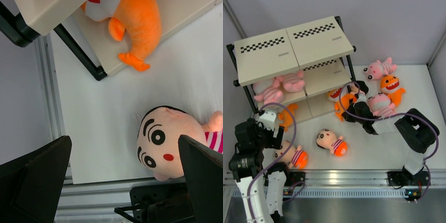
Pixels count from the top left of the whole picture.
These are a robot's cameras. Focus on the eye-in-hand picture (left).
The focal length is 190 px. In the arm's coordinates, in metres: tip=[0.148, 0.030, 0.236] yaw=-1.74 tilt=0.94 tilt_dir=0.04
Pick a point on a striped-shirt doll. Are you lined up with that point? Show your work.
Striped-shirt doll: pixel (171, 132)
Going straight down, the gripper lands at: (150, 132)
Offset right in the image: about 0.030 m
Offset up in the image: about 0.000 m
Image right, in the arm's axes = (cos(yaw), sin(yaw)) = (cos(-1.74), sin(-1.74)) = (-0.168, -0.986)
Image up, in the arm's axes = (-sin(yaw), cos(yaw)) = (0.986, -0.168)
Move = offset right * image right + offset up * image up = 0.030 * (-0.168, -0.986) + 0.000 * (0.986, -0.168) = (-0.005, -0.030) m
Target = tip + move = (0.148, 0.030) + (-0.005, -0.030) = (0.143, 0.000) m
Distance to move = sqrt((-0.005)^2 + (-0.030)^2) = 0.030 m
Lined up (within 0.02 m)? 0.030 >= 0.02, so no
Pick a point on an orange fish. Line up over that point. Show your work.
Orange fish: pixel (137, 24)
Going straight down, the gripper lands at: (150, 132)
Offset right in the image: about -0.020 m
Offset up in the image: about 0.170 m
Image right, in the arm's axes = (cos(yaw), sin(yaw)) = (cos(-1.74), sin(-1.74)) = (-0.168, -0.986)
Image up, in the arm's axes = (-sin(yaw), cos(yaw)) = (0.986, -0.168)
Move = offset right * image right + offset up * image up = -0.020 * (-0.168, -0.986) + 0.170 * (0.986, -0.168) = (0.171, -0.009) m
Target = tip + move = (0.148, 0.030) + (0.171, -0.009) = (0.319, 0.021) m
Distance to move = sqrt(0.171^2 + (-0.009)^2) = 0.171 m
Lined up before moving (within 0.02 m)? 0.171 >= 0.02, so no
